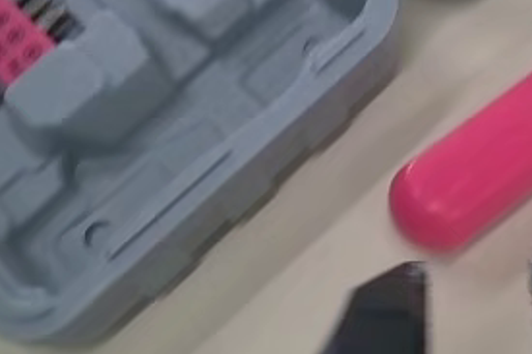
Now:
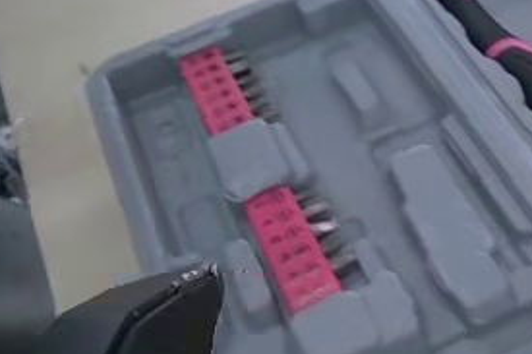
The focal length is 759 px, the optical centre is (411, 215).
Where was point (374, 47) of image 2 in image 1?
out of view
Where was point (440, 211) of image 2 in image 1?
out of view
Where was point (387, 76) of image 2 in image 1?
out of view
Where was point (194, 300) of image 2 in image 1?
on the gripper
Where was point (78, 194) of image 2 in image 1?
out of view
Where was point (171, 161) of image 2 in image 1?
out of view
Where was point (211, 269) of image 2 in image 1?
on the gripper
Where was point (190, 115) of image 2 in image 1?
out of view
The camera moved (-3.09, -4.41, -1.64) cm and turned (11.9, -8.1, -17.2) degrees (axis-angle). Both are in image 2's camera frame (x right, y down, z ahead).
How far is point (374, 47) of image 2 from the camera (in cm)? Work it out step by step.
In image 1: out of view, so can't triangulate
Estimated depth ≈ 28.9 cm
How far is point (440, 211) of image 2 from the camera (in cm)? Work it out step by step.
In image 1: out of view, so can't triangulate
Estimated depth ≈ 23.4 cm
